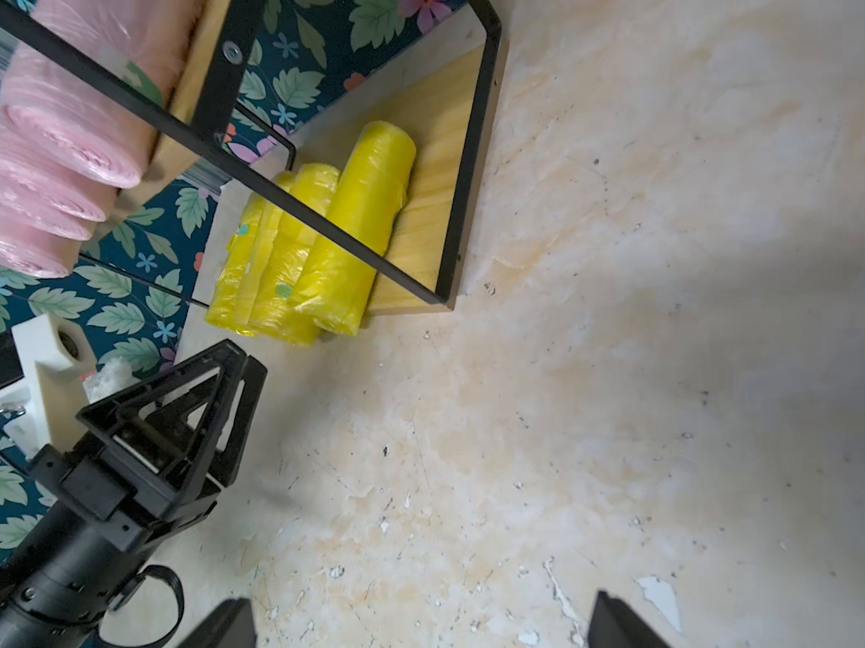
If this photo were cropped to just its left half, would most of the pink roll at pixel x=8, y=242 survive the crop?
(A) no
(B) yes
B
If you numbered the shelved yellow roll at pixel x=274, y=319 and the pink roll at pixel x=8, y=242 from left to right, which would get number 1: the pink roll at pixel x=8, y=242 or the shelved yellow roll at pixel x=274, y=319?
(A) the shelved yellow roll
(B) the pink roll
B
